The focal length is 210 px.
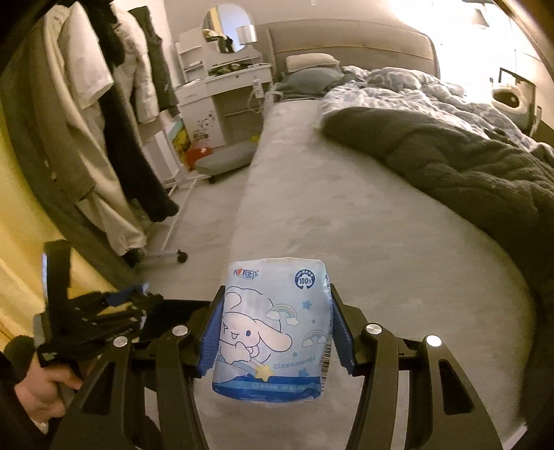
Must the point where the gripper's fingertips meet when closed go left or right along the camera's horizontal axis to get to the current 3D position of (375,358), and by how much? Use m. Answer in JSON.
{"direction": "right", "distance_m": 0.033}

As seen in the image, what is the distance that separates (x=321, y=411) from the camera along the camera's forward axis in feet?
0.431

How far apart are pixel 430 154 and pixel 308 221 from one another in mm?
252

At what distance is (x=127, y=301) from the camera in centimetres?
21.4

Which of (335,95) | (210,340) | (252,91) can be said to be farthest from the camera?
(252,91)

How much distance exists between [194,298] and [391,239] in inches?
28.50

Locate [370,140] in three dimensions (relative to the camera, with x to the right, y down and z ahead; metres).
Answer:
(0.186, -0.186, 0.369)

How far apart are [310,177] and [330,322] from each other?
0.327 m

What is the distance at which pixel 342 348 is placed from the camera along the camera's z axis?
8.1 cm

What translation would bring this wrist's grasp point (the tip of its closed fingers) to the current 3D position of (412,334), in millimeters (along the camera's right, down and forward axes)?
(132, 62, 32)

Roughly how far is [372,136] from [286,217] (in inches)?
9.58

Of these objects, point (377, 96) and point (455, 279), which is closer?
point (455, 279)

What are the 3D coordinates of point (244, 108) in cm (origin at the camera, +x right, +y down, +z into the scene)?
(-27.4, -102.7, 152.3)

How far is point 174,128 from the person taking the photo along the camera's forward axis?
132.2 cm

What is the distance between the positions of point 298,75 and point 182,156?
3.353 ft

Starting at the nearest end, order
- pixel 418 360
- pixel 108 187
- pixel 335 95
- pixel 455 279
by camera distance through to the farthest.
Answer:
pixel 418 360, pixel 455 279, pixel 108 187, pixel 335 95

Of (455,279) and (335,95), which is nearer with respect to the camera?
(455,279)

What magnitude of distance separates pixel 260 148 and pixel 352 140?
10.39 inches

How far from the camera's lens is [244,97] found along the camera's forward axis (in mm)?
1442

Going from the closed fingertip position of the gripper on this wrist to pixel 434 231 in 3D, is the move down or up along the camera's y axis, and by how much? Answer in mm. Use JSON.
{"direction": "up", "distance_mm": 40}

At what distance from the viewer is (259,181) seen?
1.374 ft

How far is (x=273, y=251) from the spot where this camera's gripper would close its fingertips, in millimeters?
147

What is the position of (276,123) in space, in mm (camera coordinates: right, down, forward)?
(-4, -390, 683)

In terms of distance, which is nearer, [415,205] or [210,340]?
[210,340]

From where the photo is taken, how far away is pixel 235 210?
3.538 feet

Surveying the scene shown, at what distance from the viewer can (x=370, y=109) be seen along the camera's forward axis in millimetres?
353

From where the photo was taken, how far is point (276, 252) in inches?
10.78
